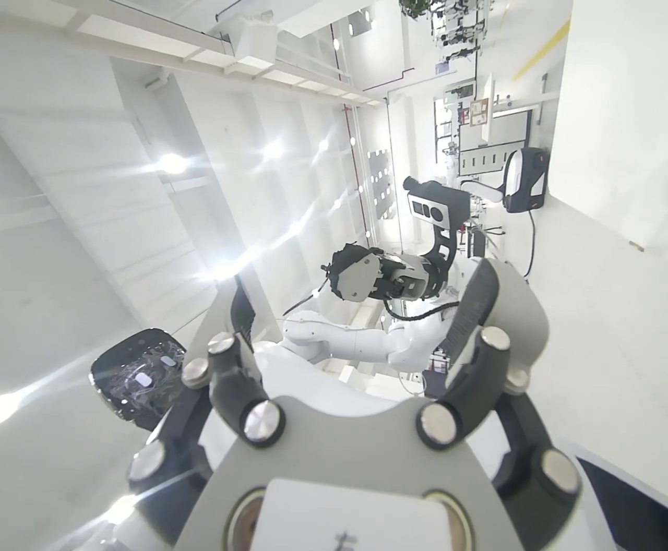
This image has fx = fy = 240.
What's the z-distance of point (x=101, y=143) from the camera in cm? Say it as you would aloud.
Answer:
Three hundred forty-five centimetres
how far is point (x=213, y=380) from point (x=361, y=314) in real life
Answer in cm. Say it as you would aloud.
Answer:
Seven hundred thirty-one centimetres
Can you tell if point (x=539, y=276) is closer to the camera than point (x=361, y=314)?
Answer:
Yep
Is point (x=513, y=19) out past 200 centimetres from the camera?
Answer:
Yep
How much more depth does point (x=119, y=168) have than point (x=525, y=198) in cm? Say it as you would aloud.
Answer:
One hundred seventeen centimetres
